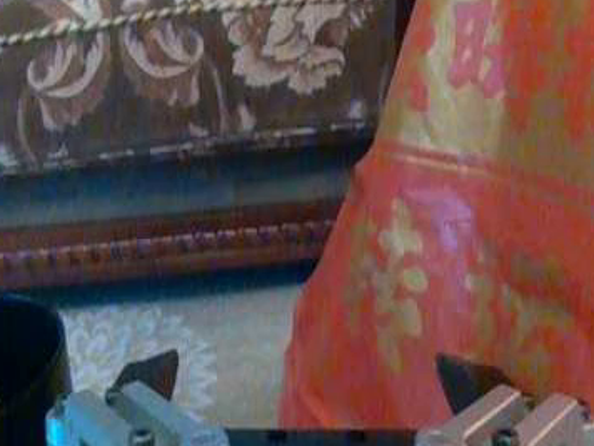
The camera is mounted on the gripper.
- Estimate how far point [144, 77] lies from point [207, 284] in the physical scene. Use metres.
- As the crow flies, point [207, 284] to point [144, 77] is 0.404 metres.
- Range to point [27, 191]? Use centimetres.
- The estimated depth of point [27, 191] from the camera is 95.6 centimetres.
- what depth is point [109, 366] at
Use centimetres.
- Point [109, 366] appears at a camera distance of 94.0 centimetres.
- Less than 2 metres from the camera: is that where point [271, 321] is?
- yes
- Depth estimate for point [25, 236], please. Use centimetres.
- The camera is separated from point [25, 236] by 97.6 centimetres.
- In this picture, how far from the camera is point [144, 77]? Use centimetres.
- Relative to the camera, point [144, 77] sits at a depth of 85.3 centimetres.
